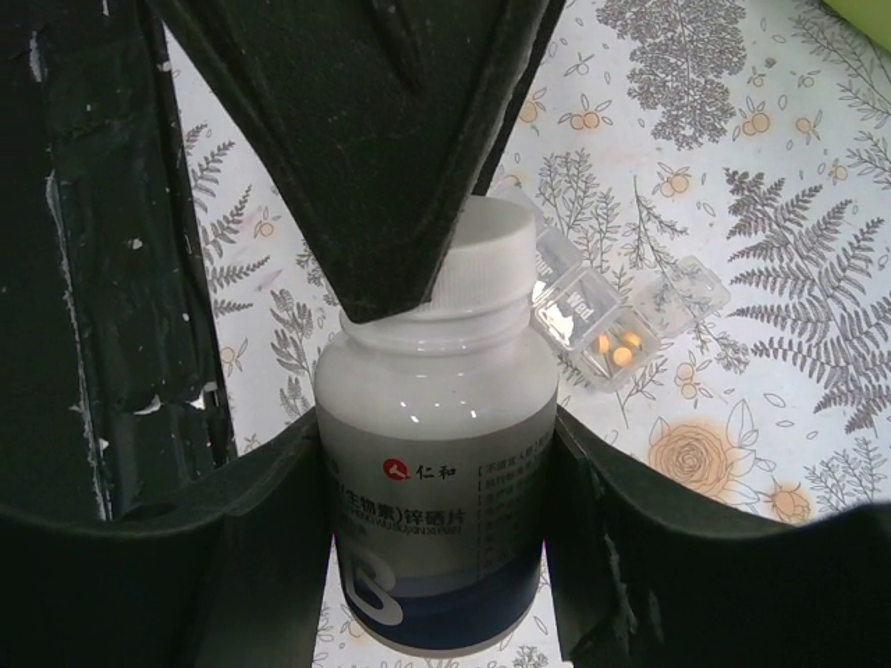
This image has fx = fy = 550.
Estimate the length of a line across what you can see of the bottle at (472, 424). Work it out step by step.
Physical span ≈ 4.6 cm
Edges: (323, 446), (554, 413)
Span in pixels = √((554 - 323)² + (446 - 413)²) = 233 px
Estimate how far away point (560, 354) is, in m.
0.293
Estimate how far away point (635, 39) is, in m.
0.313
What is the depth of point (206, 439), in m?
0.296
